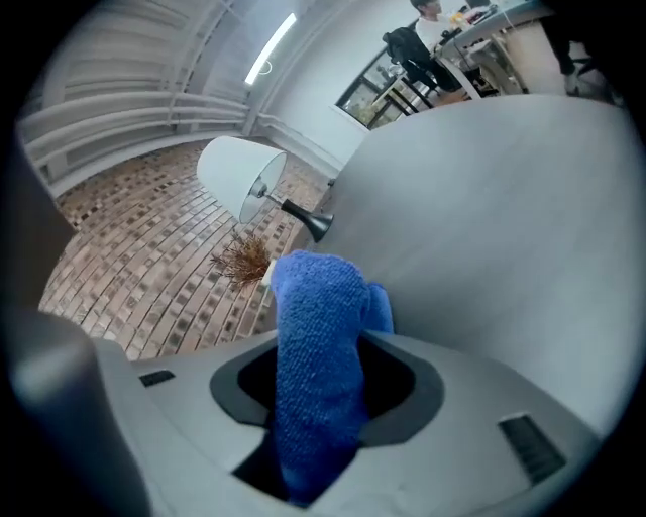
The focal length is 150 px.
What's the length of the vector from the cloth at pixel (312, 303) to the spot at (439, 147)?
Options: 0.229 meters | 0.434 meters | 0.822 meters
0.229 meters
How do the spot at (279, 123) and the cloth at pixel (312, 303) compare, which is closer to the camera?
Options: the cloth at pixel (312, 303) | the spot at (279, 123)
the cloth at pixel (312, 303)
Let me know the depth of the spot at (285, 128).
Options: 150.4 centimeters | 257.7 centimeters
257.7 centimeters
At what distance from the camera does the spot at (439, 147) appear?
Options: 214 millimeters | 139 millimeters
139 millimeters
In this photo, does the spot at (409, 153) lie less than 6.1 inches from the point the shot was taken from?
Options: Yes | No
No
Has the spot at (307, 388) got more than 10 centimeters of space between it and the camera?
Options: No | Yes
No
